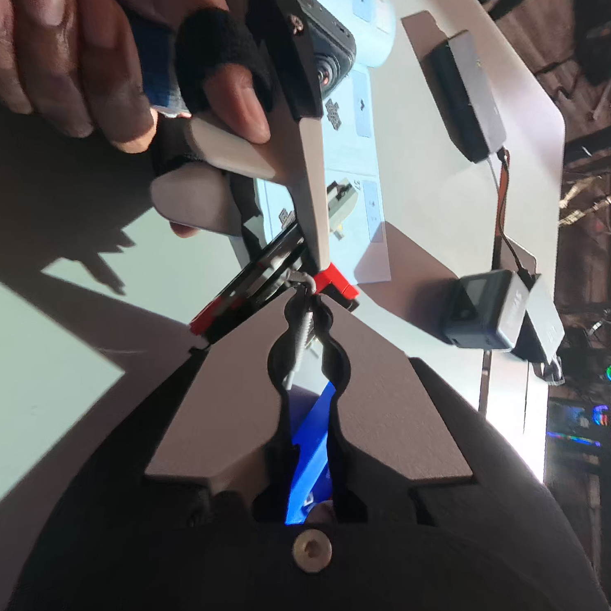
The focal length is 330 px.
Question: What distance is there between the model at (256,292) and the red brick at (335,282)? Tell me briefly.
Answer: Estimated: 39 mm.

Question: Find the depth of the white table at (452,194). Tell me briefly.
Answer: Looks like 377 mm.

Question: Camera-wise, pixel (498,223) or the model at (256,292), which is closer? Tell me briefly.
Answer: Going with the model at (256,292).

